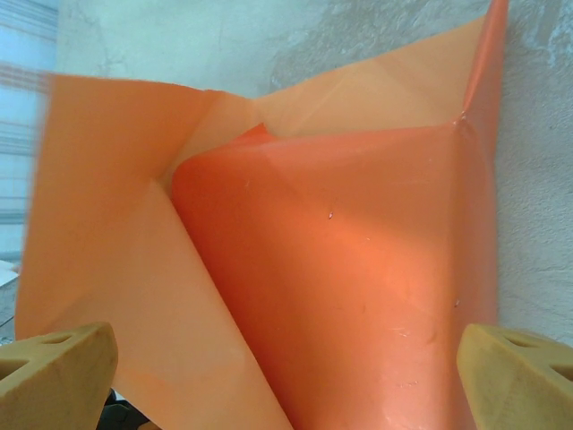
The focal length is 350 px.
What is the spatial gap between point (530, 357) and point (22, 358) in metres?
0.105

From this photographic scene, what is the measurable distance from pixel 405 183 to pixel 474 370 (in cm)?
7.8

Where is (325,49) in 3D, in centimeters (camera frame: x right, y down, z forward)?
(2.5, -9.8, 21.1)

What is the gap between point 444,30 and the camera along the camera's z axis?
0.165 m

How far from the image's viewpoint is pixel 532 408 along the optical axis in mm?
67

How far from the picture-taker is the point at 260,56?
24.7cm

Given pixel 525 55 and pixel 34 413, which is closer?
pixel 34 413

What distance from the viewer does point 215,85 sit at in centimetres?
28.1

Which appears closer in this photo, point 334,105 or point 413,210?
point 413,210

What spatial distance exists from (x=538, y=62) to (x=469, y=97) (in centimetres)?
2.7

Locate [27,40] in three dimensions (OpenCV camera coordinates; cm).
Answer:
(-40.1, -26.8, 54.5)

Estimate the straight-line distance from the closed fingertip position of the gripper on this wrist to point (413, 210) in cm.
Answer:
8.0

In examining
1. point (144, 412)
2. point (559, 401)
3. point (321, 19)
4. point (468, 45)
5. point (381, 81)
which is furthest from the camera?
point (321, 19)

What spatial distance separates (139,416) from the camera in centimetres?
14.1

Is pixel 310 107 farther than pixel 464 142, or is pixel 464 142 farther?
pixel 310 107

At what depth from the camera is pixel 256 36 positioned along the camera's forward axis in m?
0.250

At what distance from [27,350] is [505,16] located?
0.202 meters

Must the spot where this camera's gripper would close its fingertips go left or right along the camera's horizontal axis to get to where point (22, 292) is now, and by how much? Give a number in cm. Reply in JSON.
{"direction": "left", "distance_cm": 8.3}

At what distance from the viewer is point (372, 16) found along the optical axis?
190mm

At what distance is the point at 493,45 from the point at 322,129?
0.306 ft

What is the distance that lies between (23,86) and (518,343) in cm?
70.3

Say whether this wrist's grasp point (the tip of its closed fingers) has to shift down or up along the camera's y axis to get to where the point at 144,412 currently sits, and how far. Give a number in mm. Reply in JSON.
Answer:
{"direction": "down", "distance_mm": 43}

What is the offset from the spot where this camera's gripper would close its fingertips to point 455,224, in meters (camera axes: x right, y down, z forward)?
(0.067, -0.029, 0.045)

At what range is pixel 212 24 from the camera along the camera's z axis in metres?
0.283

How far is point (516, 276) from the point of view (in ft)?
0.483

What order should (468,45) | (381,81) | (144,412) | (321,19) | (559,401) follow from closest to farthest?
(559,401) < (144,412) < (468,45) < (381,81) < (321,19)

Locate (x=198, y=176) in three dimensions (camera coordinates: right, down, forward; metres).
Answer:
(-0.049, -0.021, 0.201)
